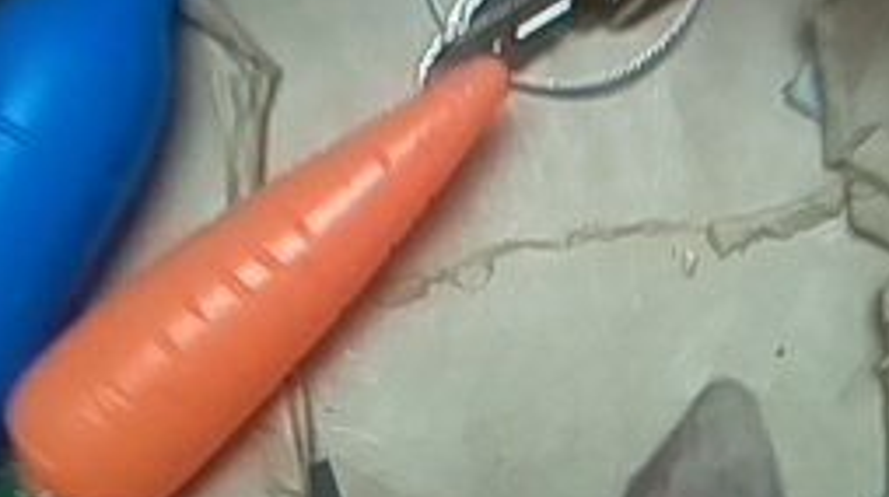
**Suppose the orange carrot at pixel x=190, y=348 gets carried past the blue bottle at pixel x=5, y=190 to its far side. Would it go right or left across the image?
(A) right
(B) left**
(B) left

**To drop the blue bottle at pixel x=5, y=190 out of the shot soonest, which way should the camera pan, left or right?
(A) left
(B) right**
(B) right

